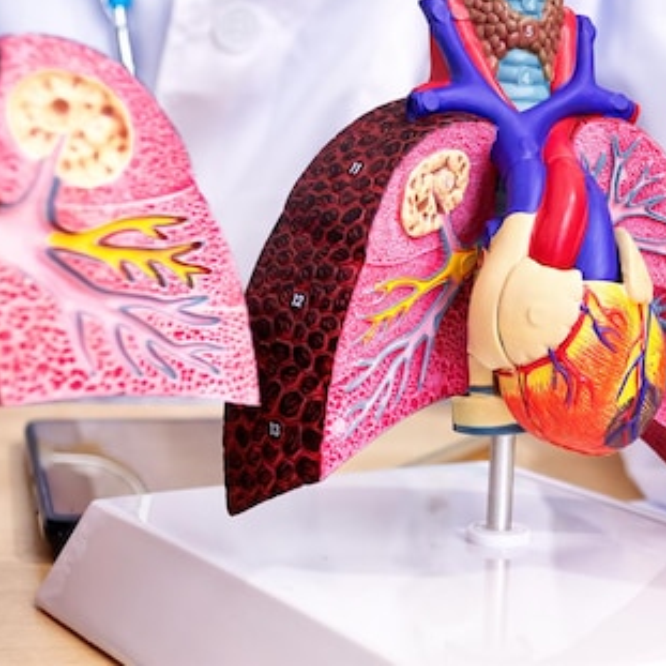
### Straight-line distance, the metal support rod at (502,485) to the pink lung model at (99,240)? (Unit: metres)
It's about 0.306m.

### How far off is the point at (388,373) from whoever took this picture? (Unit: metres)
The point at (388,373) sits about 1.169m away.

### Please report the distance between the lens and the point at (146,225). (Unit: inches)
Roughly 41.8in from the viewpoint.

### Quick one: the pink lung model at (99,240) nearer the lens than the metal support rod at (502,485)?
yes

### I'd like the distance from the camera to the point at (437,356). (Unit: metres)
That's 1.200m.

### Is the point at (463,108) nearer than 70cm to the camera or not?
no

